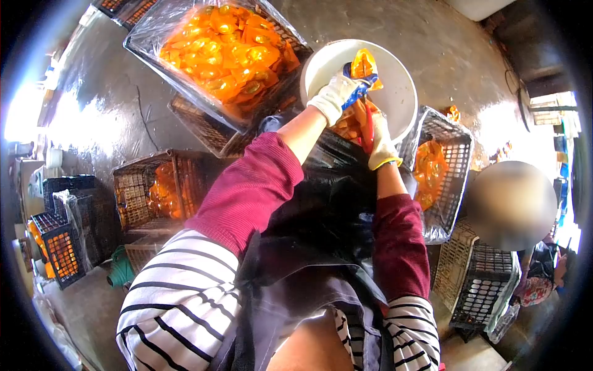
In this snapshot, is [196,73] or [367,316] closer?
[367,316]

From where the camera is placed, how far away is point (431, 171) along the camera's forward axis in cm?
66.0

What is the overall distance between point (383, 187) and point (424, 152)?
0.53 m

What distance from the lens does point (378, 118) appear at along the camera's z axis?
1.090 feet

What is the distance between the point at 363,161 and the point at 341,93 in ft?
0.48

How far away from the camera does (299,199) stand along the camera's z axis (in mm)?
371

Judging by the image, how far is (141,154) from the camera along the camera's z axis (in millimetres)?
774

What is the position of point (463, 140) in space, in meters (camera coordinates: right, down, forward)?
(0.693, -0.169, 0.556)

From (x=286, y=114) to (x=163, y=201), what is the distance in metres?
0.78

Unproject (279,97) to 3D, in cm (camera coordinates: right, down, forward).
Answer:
(-4.9, -22.1, 46.8)

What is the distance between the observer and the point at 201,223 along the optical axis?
0.584ft

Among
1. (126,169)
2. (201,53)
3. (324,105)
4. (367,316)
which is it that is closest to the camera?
(367,316)

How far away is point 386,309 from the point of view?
185mm

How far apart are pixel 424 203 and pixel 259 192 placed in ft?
2.44

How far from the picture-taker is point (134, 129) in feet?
2.49

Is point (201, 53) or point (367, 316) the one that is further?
point (201, 53)

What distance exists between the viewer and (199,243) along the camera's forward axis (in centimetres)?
15.7

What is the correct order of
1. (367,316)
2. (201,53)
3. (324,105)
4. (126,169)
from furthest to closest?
(126,169), (201,53), (324,105), (367,316)

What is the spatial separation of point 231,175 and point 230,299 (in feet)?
0.56

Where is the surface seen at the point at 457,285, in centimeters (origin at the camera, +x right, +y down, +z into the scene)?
(80.3, 52.6, 58.1)

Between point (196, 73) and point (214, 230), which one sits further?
point (196, 73)

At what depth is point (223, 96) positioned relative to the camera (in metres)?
0.44

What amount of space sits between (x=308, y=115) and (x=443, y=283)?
1.12m
